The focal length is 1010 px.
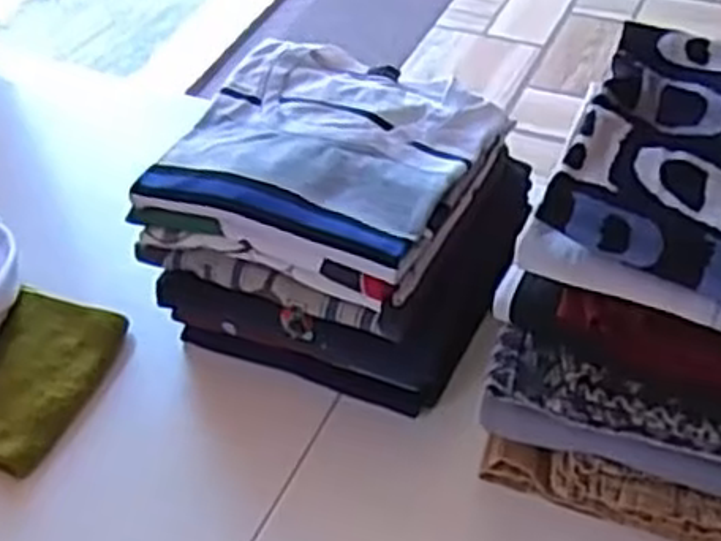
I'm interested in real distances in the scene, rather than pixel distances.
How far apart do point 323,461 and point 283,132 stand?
0.764ft

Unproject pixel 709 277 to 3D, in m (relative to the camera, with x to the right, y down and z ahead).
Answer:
(0.181, 0.003, 0.523)

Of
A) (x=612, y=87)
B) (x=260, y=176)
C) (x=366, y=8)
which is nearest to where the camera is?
(x=612, y=87)

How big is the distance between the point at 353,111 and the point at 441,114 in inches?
2.50

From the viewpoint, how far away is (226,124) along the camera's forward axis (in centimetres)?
74.5

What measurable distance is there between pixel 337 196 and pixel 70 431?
0.27 metres

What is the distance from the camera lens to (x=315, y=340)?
2.303 feet

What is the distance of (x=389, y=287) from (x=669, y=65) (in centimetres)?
22.8

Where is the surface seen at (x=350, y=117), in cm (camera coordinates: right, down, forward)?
(-0.7, -11.0, 71.7)

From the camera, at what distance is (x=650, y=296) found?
540mm

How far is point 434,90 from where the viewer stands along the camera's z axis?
747 millimetres

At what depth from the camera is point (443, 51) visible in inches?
90.34

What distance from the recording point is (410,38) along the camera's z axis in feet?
8.51

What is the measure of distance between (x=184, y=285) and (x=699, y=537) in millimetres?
391

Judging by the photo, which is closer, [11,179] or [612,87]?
[612,87]

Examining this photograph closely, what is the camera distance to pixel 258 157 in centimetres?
68.8

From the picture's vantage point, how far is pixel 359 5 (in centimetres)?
256.5

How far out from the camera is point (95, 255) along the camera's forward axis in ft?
3.70

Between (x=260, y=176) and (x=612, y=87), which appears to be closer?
(x=612, y=87)

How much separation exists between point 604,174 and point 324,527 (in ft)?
1.01

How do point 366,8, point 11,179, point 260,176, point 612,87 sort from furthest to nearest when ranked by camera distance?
1. point 366,8
2. point 11,179
3. point 260,176
4. point 612,87

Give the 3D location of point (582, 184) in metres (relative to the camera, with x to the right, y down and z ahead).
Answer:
(0.120, -0.047, 0.542)
